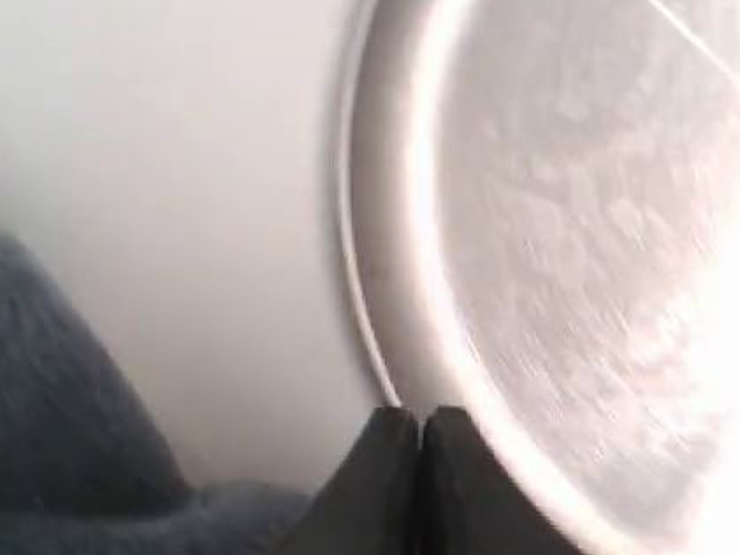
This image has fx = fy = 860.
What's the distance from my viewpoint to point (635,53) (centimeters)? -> 23.0
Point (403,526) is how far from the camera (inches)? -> 3.4
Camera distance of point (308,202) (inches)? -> 9.7
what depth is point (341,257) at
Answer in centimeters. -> 24.5
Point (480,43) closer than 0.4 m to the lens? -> Yes
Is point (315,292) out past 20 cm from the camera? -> Yes
